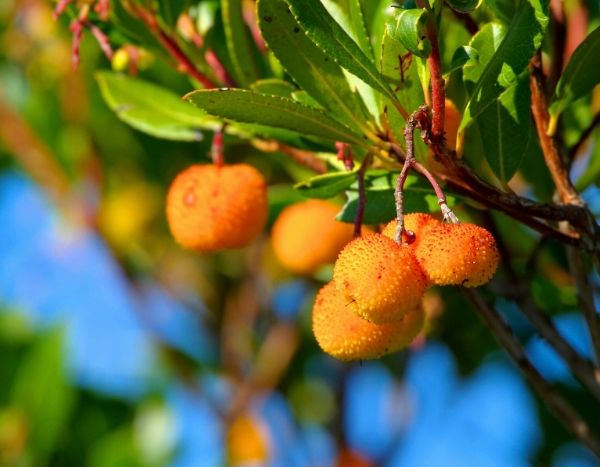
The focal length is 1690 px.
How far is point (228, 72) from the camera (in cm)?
42.1
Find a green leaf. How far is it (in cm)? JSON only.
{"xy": [270, 113], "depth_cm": 34.8}
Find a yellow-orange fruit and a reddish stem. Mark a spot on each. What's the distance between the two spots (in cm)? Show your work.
Yellow-orange fruit: pixel (358, 329), depth ≈ 34.3 cm
Reddish stem: pixel (436, 84), depth ≈ 31.6 cm
Offset across the image ≈ 4.9 cm
Depth offset = 34.3 - 31.6 = 2.7 cm
Straight-line distance = √(offset across the image² + depth offset²) = √(4.9² + 2.7²) = 5.6 cm
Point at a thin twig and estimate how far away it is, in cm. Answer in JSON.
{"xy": [550, 143], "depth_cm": 35.9}
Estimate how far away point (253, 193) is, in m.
0.40
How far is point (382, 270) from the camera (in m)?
0.32
